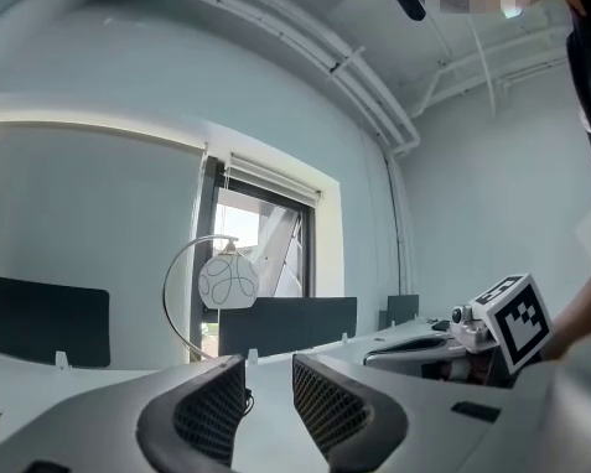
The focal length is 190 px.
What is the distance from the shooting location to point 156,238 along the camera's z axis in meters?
0.60

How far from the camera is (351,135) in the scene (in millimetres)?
1613

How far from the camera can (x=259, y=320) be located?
0.61m

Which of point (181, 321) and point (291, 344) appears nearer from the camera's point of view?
point (181, 321)

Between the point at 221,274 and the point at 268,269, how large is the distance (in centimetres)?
89.7

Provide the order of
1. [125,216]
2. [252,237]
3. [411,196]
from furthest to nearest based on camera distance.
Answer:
[411,196], [252,237], [125,216]

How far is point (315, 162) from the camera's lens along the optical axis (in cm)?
112.3

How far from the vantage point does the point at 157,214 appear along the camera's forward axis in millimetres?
627

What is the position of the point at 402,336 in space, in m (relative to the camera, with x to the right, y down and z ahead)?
(0.673, 0.582, 0.990)

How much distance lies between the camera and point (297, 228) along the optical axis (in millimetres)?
1376

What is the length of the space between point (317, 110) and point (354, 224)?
0.91 meters

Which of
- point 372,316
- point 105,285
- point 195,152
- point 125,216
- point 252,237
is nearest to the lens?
point 105,285

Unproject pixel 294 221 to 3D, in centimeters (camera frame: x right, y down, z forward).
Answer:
(-0.8, -11.5, 138.9)

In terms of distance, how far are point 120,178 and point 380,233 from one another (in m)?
1.75

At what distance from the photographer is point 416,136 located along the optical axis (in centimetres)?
184.6

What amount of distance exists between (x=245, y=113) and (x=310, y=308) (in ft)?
3.27

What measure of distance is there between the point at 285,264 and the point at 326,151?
831 mm

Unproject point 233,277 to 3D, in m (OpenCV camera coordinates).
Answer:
(-0.112, 0.074, 0.319)

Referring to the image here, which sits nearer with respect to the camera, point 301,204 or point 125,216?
point 125,216

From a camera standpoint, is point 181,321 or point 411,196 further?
point 411,196

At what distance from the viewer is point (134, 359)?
431mm

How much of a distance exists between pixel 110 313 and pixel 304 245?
114.1 cm

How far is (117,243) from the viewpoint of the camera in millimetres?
501
